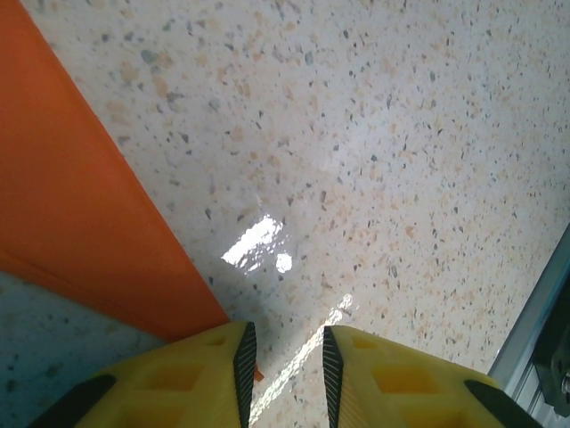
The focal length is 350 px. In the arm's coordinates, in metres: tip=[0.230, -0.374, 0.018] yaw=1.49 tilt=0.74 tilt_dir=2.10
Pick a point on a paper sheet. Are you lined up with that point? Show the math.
Paper sheet: at (72, 205)
Going straight down, the gripper lands at: (270, 329)
Error right in the image ≈ -0.048 m
Error up in the image ≈ 0.037 m
Image right, in the arm's axes = (cos(yaw), sin(yaw)) = (cos(1.49), sin(1.49)) = (0.081, 0.997)
Image up, in the arm's axes = (-sin(yaw), cos(yaw)) = (-0.997, 0.081)
Move = error right × image right + error up × image up = -0.048 × (0.081, 0.997) + 0.037 × (-0.997, 0.081) = (-0.041, -0.045) m
Target = tip + move = (0.230, -0.374) + (-0.041, -0.045) = (0.189, -0.419) m
Length of the move = √((-0.041)² + (-0.045)²) = 0.061 m
Lined up (within 0.02 m)? 0.061 ≥ 0.02, so no
